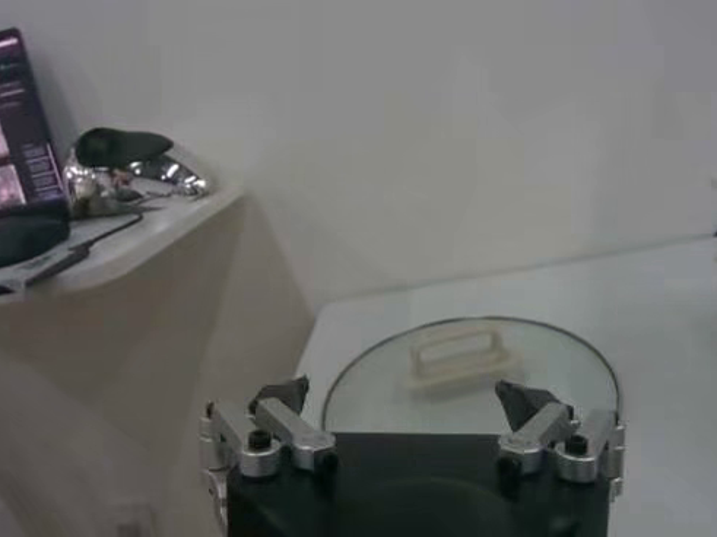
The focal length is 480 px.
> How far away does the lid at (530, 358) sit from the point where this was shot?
Maybe 488 millimeters.
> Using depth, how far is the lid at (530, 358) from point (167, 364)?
Around 612 millimeters.
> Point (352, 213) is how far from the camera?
699 millimeters.
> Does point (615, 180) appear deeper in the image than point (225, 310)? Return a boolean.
False
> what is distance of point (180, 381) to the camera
It's 840 millimeters away.
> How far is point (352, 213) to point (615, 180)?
Approximately 368 millimeters.
